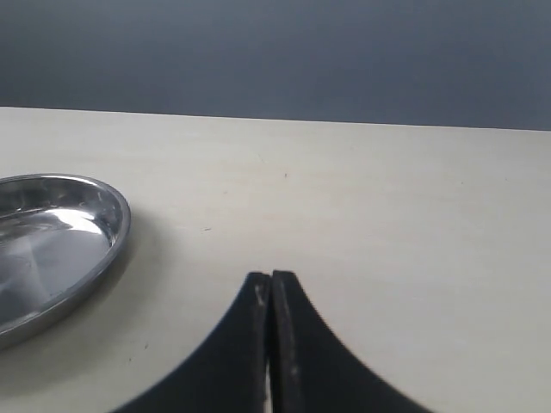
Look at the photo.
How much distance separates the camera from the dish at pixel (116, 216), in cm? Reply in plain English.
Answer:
37.6 cm or so.
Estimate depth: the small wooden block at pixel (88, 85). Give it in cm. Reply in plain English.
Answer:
This photo doesn't show any small wooden block.
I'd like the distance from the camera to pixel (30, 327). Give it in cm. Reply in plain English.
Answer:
Roughly 28.0 cm.
